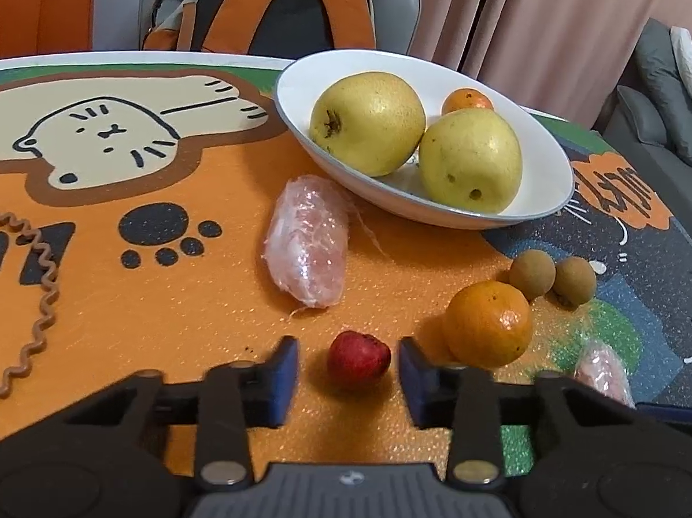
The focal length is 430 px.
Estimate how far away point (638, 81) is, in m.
1.64
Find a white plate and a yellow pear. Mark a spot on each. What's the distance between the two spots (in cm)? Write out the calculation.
White plate: pixel (545, 192), depth ≈ 25.8 cm
Yellow pear: pixel (369, 119), depth ≈ 21.2 cm
Offset in the image plane ≈ 12.1 cm
Depth offset = 25.8 − 21.2 = 4.6 cm
Total distance = √(offset in the image plane² + depth offset²) = √(12.1² + 4.6²) = 12.9 cm
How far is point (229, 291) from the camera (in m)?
0.19
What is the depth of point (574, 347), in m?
0.21
